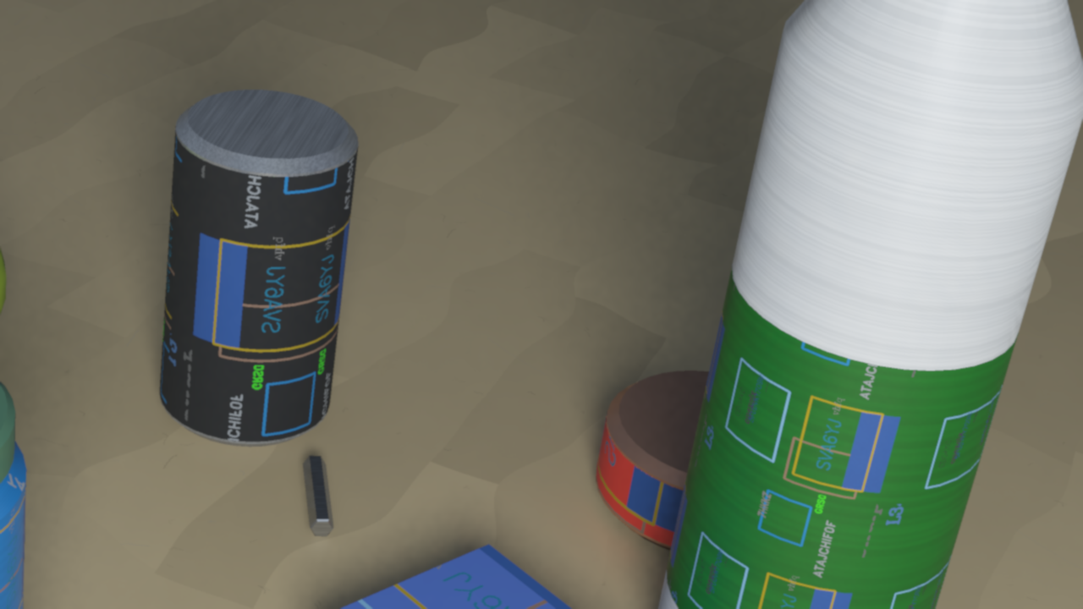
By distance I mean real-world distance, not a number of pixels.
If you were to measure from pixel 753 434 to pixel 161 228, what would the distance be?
1.278 ft

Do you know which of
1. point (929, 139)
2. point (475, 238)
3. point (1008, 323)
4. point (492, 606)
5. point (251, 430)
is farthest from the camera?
point (475, 238)

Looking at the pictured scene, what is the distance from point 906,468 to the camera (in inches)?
23.49

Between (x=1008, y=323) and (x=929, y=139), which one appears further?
(x=1008, y=323)

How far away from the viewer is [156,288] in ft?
2.83

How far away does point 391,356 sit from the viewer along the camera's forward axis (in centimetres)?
84.3

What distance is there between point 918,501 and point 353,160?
248 mm

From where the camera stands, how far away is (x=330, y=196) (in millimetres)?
728

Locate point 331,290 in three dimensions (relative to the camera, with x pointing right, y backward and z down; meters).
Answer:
(-0.078, -0.753, -0.005)

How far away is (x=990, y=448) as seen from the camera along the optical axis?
33.38 inches

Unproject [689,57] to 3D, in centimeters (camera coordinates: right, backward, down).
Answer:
(8.6, -117.9, -14.4)

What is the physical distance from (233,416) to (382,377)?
8.6 cm

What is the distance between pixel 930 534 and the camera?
61.7cm

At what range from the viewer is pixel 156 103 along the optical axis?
1.02 meters

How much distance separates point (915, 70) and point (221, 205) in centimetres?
27.8

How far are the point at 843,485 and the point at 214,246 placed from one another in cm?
25.4

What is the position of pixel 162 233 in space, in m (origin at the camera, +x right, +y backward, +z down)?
(-0.169, -0.906, -0.032)

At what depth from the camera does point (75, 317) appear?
83.4 centimetres

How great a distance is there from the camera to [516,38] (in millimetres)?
1166

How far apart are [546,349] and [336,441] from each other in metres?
0.12

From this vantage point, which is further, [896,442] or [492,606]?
[492,606]

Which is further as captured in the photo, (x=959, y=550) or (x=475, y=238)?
(x=475, y=238)

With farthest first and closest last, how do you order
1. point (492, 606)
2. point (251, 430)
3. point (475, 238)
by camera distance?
point (475, 238)
point (251, 430)
point (492, 606)
